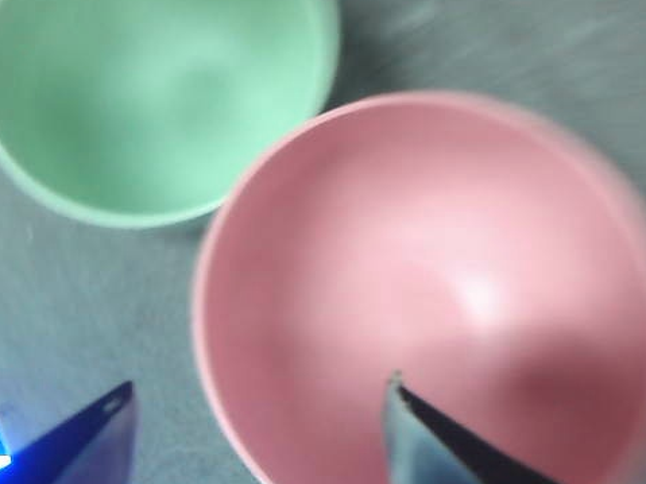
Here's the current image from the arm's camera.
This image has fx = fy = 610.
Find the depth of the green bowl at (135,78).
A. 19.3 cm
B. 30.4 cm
B
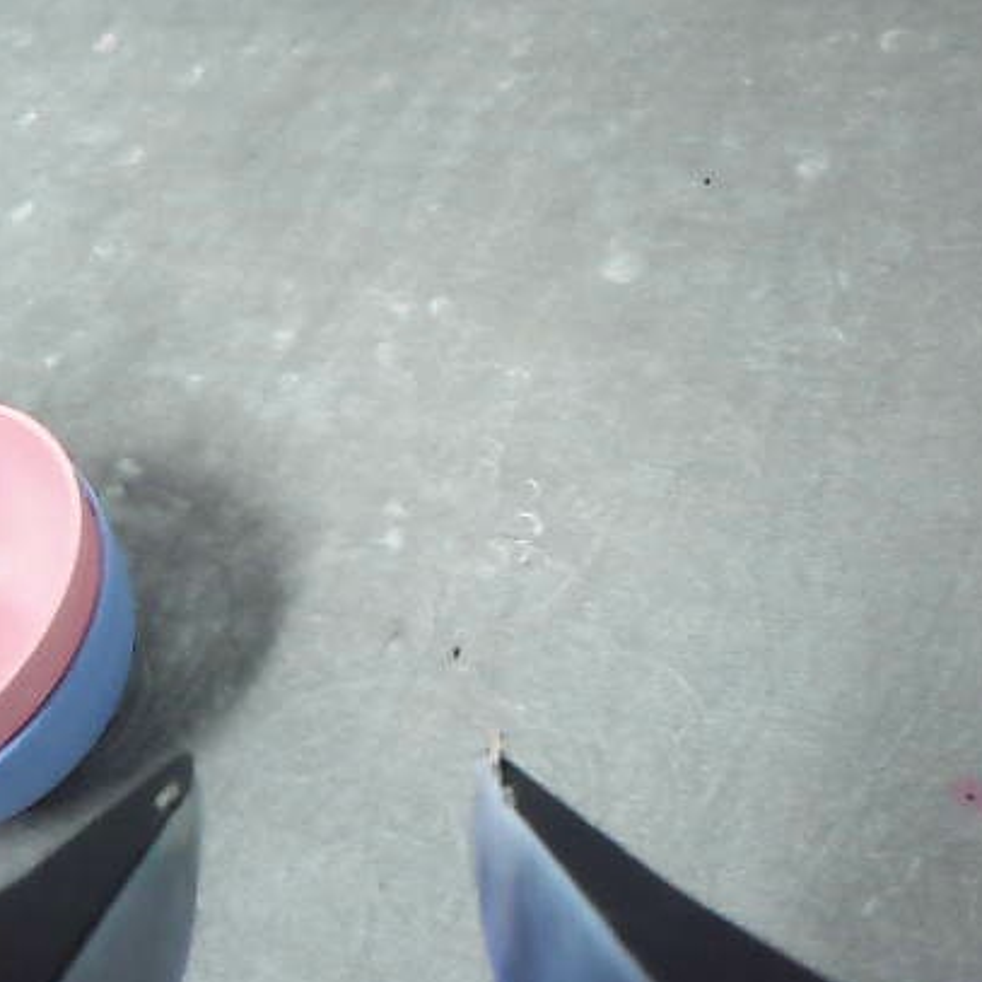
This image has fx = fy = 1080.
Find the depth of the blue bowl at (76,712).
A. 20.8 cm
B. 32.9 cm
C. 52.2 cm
B
